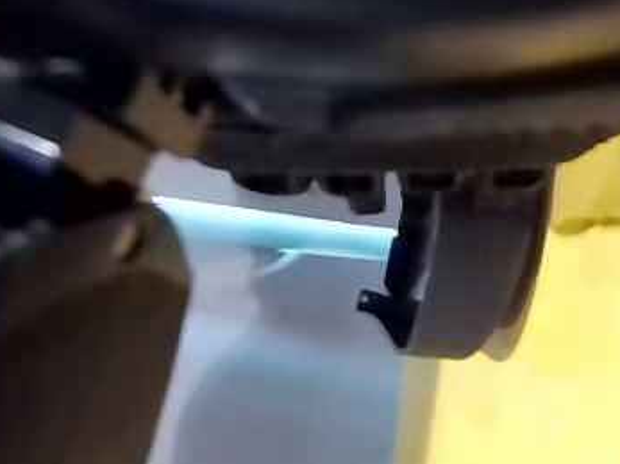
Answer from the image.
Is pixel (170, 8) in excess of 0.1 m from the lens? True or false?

False.

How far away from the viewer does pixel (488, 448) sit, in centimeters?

19.5

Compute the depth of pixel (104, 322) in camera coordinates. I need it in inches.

2.2

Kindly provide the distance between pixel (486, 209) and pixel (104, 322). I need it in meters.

0.091

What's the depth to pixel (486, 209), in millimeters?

122

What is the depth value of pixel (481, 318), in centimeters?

13.7

